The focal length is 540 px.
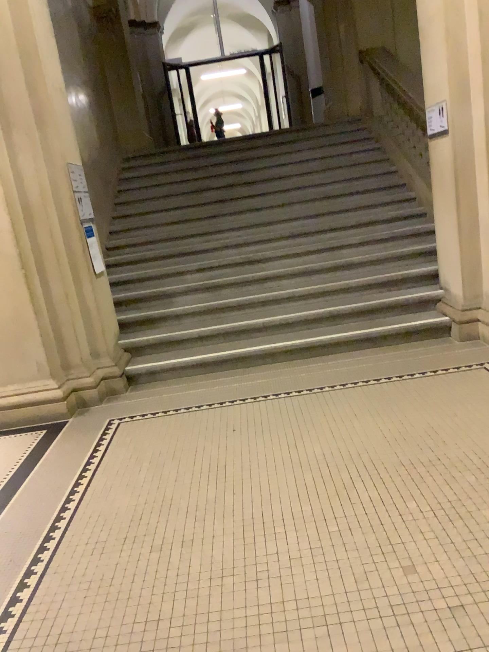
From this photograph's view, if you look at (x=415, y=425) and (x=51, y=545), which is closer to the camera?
(x=51, y=545)

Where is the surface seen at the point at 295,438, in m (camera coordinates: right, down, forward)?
(0.30, 0.68, 3.08)

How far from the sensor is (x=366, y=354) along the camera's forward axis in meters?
4.30

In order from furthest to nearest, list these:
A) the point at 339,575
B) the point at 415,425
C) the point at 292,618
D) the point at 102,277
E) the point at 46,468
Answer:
the point at 102,277, the point at 46,468, the point at 415,425, the point at 339,575, the point at 292,618

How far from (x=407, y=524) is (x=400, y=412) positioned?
1.08 m

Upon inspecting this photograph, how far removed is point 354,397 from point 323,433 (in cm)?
55

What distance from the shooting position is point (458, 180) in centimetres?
409

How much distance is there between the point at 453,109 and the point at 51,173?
300cm

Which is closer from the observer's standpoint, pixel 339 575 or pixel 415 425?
pixel 339 575

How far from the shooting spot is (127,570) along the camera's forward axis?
7.09ft

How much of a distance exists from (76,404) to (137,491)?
61.7 inches

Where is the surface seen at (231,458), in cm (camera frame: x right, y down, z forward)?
(-6, 76, 295)

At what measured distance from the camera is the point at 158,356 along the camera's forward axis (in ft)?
15.0

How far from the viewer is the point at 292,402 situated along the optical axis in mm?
3602

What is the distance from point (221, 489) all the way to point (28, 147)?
2.79m

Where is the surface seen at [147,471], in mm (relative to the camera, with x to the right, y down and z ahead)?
(-518, 826, 2939)

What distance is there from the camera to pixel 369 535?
214 centimetres

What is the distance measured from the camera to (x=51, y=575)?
2.21 m

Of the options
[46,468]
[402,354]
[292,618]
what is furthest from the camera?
[402,354]

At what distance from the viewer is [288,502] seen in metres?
2.45

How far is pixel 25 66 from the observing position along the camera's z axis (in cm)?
381

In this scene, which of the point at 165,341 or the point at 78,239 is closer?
the point at 78,239

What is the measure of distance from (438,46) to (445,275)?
1.77 m
